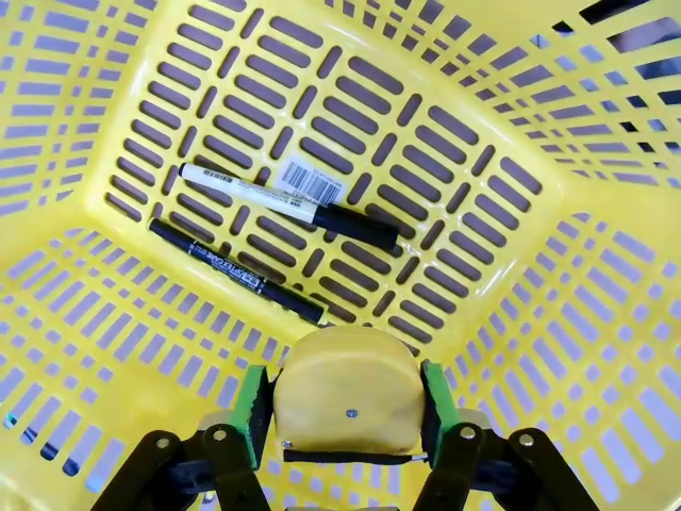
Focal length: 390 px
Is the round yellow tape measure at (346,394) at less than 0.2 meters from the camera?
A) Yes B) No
A) Yes

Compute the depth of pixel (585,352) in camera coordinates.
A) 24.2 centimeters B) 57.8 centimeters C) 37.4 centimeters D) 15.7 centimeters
D) 15.7 centimeters

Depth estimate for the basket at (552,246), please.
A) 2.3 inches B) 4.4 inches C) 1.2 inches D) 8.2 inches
D) 8.2 inches

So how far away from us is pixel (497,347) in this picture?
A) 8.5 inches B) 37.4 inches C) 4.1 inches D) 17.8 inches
A) 8.5 inches

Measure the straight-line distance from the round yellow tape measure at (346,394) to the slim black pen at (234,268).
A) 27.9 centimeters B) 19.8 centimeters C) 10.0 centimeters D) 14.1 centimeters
D) 14.1 centimeters

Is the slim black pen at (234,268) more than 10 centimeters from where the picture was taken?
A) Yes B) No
A) Yes

